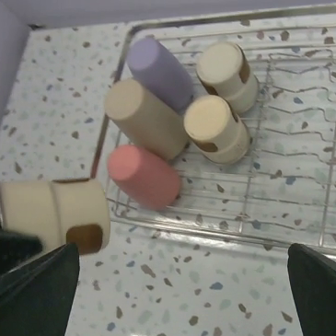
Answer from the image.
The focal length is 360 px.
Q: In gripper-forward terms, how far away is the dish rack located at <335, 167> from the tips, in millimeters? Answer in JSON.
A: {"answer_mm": 290}
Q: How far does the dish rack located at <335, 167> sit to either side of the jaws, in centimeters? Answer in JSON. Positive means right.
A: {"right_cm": 21.2}
